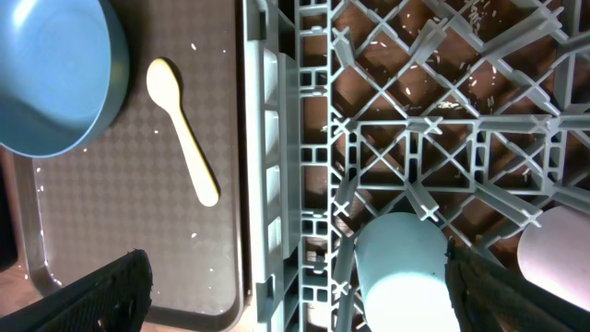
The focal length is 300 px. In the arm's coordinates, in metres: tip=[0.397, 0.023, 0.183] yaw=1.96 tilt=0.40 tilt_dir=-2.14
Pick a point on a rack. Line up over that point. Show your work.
Rack: pixel (287, 138)
Going straight down, the gripper lands at: (333, 196)
Error right in the picture ≈ -0.041 m
Error up in the picture ≈ 0.040 m
Picture right, in the arm's axes = (cos(yaw), sin(yaw)) = (cos(1.96), sin(1.96)) = (-0.379, 0.925)
Picture up, in the arm's axes = (-sin(yaw), cos(yaw)) = (-0.925, -0.379)
Move = error right * picture right + error up * picture up = -0.041 * (-0.379, 0.925) + 0.040 * (-0.925, -0.379) = (-0.021, -0.053) m
Goal = tip + move = (0.397, 0.023) + (-0.021, -0.053) = (0.376, -0.030) m
Distance to move = sqrt((-0.021)^2 + (-0.053)^2) = 0.057 m
Already lined up (within 0.02 m)? 0.057 >= 0.02, so no
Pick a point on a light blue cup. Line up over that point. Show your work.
Light blue cup: pixel (400, 267)
Going straight down, the gripper lands at: (333, 196)
Error right in the picture ≈ 0.044 m
Error up in the picture ≈ -0.034 m
Picture right, in the arm's axes = (cos(yaw), sin(yaw)) = (cos(1.96), sin(1.96)) = (-0.379, 0.925)
Picture up, in the arm's axes = (-sin(yaw), cos(yaw)) = (-0.925, -0.379)
Move = error right * picture right + error up * picture up = 0.044 * (-0.379, 0.925) + (-0.034) * (-0.925, -0.379) = (0.015, 0.054) m
Goal = tip + move = (0.397, 0.023) + (0.015, 0.054) = (0.412, 0.077) m
Distance to move = sqrt(0.015^2 + 0.054^2) = 0.056 m
Already lined up (within 0.02 m)? 0.056 >= 0.02, so no
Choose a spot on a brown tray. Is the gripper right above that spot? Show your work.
Brown tray: pixel (121, 212)
Going straight down, the gripper lands at: (333, 196)
Error right in the picture ≈ -0.252 m
Error up in the picture ≈ -0.048 m
Picture right, in the arm's axes = (cos(yaw), sin(yaw)) = (cos(1.96), sin(1.96)) = (-0.379, 0.925)
Picture up, in the arm's axes = (-sin(yaw), cos(yaw)) = (-0.925, -0.379)
Move = error right * picture right + error up * picture up = -0.252 * (-0.379, 0.925) + (-0.048) * (-0.925, -0.379) = (0.140, -0.215) m
Goal = tip + move = (0.397, 0.023) + (0.140, -0.215) = (0.537, -0.192) m
Distance to move = sqrt(0.140^2 + (-0.215)^2) = 0.257 m
Lined up (within 0.02 m)? 0.257 >= 0.02, so no
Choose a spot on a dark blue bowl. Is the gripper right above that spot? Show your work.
Dark blue bowl: pixel (55, 75)
Going straight down, the gripper lands at: (333, 196)
Error right in the picture ≈ -0.326 m
Error up in the picture ≈ 0.109 m
Picture right, in the arm's axes = (cos(yaw), sin(yaw)) = (cos(1.96), sin(1.96)) = (-0.379, 0.925)
Picture up, in the arm's axes = (-sin(yaw), cos(yaw)) = (-0.925, -0.379)
Move = error right * picture right + error up * picture up = -0.326 * (-0.379, 0.925) + 0.109 * (-0.925, -0.379) = (0.023, -0.343) m
Goal = tip + move = (0.397, 0.023) + (0.023, -0.343) = (0.420, -0.320) m
Distance to move = sqrt(0.023^2 + (-0.343)^2) = 0.344 m
Lined up (within 0.02 m)? 0.344 >= 0.02, so no
